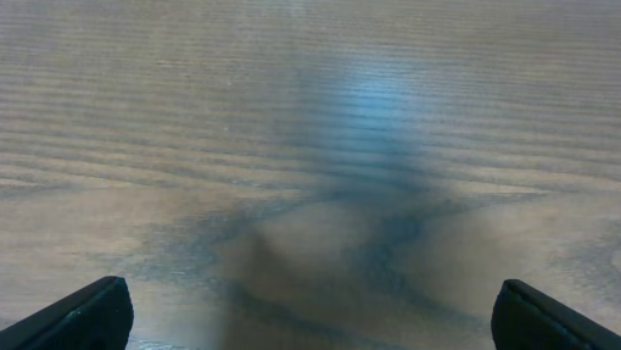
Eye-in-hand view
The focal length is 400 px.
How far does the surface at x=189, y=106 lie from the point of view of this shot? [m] About 0.222 metres.
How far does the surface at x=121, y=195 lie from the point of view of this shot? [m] About 0.201 metres.
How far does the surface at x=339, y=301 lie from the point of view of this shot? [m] About 0.184 metres.
